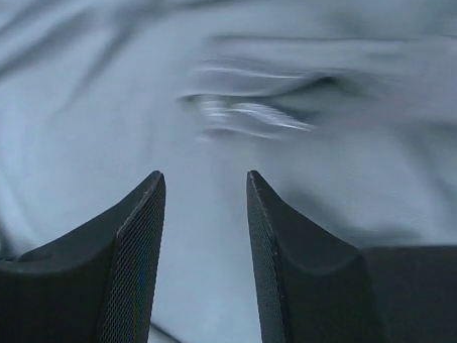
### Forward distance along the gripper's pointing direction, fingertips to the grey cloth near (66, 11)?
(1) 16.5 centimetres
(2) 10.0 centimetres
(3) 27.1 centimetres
2

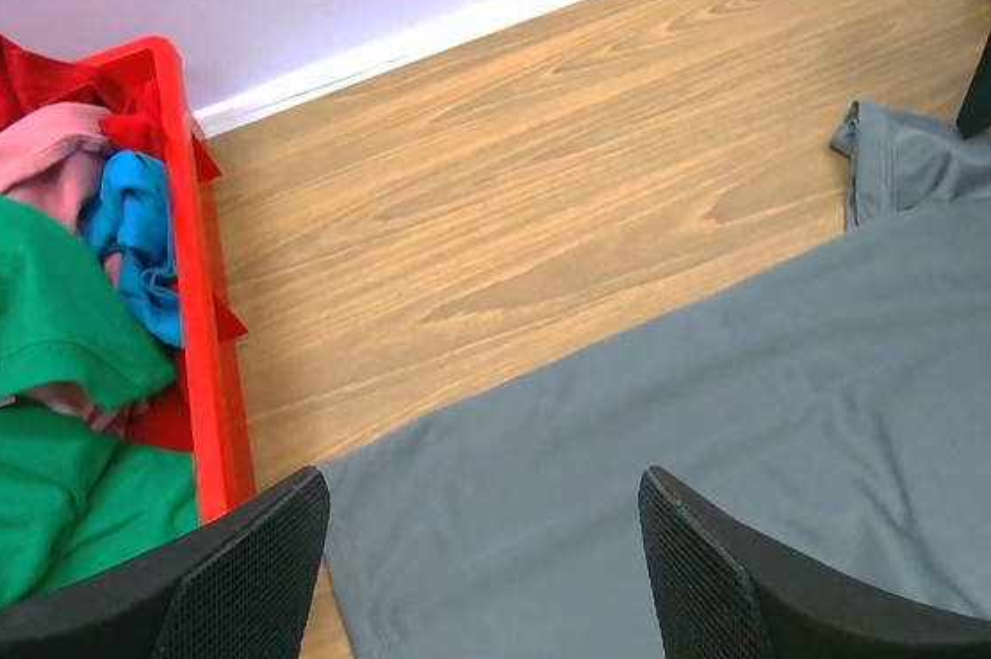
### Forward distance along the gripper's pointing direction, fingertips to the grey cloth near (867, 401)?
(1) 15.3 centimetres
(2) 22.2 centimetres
1

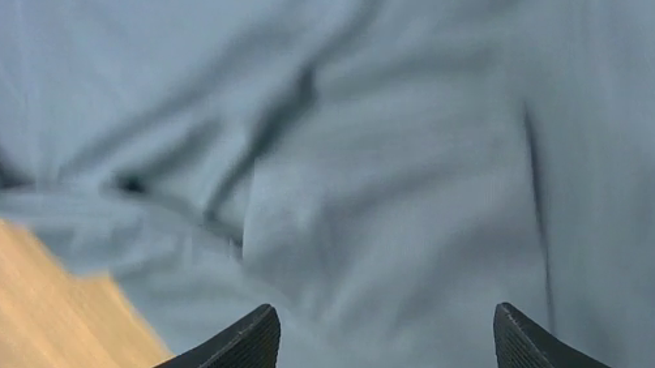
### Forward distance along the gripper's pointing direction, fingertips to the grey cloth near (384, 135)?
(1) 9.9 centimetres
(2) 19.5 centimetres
1

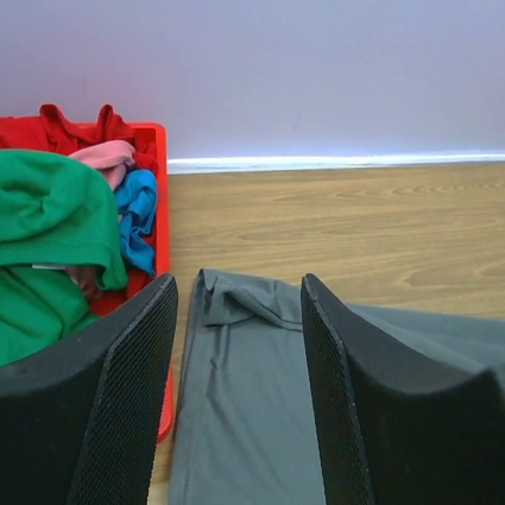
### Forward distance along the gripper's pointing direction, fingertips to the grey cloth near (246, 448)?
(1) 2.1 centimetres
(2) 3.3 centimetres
2

